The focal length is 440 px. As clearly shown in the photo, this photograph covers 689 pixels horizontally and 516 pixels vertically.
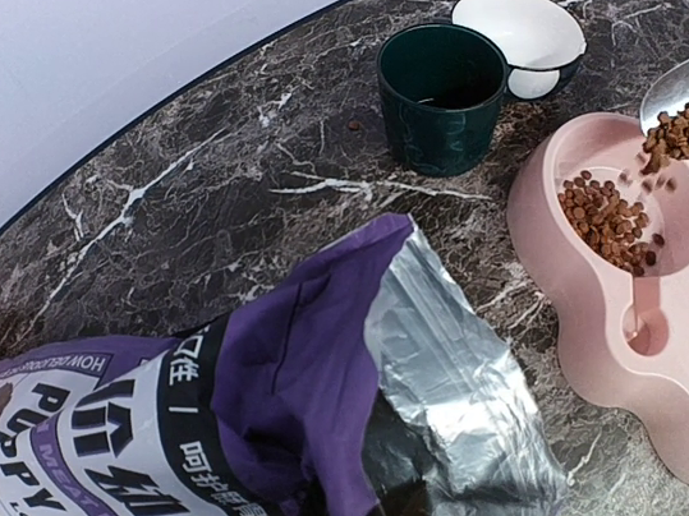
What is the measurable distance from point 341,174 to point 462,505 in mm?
252

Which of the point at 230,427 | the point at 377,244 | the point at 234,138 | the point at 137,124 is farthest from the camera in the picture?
the point at 137,124

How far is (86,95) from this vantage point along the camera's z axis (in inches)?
14.47

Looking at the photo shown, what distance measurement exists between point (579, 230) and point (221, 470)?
28.1cm

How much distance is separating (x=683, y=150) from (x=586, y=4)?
308mm

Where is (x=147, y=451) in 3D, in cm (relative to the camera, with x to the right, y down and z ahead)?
(-5.4, 5.3, 10.4)

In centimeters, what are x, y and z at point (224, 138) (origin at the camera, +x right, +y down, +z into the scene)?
(-10.7, -10.7, 37.4)

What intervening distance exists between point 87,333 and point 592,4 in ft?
2.030

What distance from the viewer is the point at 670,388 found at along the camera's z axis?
202mm

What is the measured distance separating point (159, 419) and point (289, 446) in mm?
36

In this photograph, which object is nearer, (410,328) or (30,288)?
(410,328)

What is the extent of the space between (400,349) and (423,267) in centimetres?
3.2

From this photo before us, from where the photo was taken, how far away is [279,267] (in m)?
0.317

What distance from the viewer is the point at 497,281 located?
291 millimetres

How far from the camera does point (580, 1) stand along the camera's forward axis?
0.396 metres

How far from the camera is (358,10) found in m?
0.422

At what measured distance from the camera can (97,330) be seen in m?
0.319

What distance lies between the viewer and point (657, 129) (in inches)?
8.17

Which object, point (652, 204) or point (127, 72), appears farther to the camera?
point (127, 72)

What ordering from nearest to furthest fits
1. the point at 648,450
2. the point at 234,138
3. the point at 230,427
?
1. the point at 230,427
2. the point at 648,450
3. the point at 234,138

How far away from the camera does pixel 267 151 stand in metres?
0.360

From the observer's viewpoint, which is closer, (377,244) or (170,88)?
(377,244)

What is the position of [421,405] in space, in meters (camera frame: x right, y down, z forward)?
(0.030, 0.057, 0.163)
